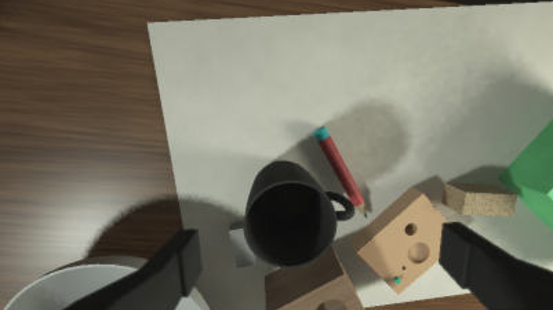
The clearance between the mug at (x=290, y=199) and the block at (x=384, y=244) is 2.6 inches.
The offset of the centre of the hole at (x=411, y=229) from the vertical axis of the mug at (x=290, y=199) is 6.4 inches.
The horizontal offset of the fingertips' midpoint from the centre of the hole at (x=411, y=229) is 7.3 inches.
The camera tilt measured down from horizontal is 80°.
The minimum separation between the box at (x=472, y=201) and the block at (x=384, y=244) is 0.6 inches.
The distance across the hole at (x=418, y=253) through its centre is 1.2 inches.
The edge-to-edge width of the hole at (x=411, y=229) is 0.6 inches.
